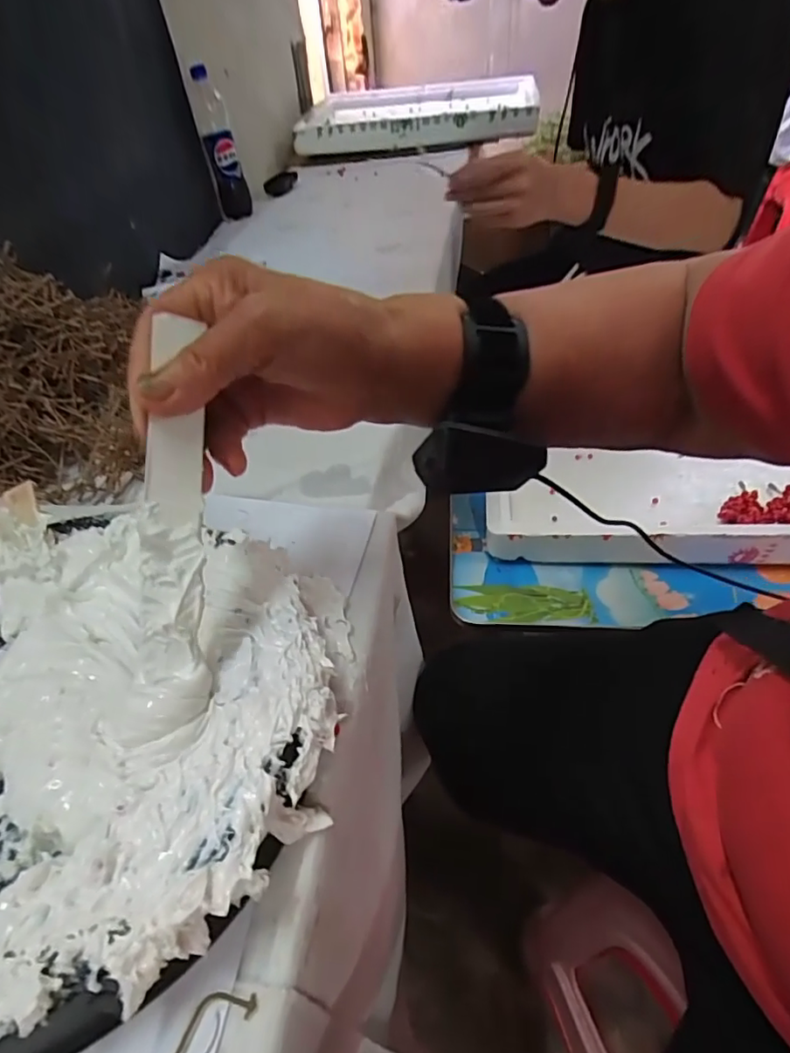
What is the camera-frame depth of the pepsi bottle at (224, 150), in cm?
104.8
